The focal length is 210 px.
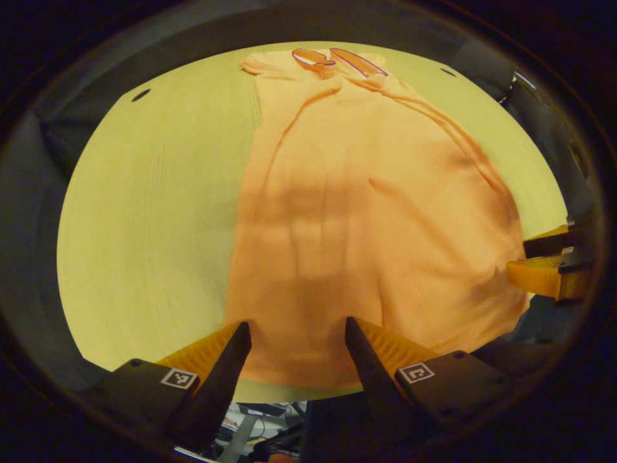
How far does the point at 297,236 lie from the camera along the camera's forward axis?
144 millimetres

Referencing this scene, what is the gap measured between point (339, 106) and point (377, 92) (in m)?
0.079

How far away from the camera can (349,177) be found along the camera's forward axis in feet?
0.509

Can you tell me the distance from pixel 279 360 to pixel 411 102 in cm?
34.2

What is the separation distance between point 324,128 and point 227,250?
0.497ft

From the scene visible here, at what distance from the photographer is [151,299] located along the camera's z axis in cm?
12.9

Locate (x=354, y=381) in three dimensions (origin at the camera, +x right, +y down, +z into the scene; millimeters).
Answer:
(39, 133, 117)

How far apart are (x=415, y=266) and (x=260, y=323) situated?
12.2cm

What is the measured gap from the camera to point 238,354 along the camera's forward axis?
96 mm

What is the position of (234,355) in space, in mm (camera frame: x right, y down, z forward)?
(-40, 79, 89)

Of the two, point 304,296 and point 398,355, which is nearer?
point 398,355

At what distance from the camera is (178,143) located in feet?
0.589

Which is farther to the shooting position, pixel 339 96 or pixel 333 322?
pixel 339 96

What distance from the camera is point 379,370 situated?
0.071m

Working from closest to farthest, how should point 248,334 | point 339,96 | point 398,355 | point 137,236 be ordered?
point 398,355
point 248,334
point 137,236
point 339,96

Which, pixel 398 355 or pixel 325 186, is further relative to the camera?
pixel 325 186

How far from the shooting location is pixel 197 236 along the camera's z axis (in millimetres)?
146

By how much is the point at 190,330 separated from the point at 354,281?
0.135 metres

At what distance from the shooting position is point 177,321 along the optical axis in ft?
0.412

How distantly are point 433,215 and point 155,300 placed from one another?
248 millimetres

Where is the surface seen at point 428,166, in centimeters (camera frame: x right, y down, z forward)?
(11.3, -6.8, 15.7)

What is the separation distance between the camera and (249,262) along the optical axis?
141 millimetres

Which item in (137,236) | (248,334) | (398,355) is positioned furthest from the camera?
(137,236)
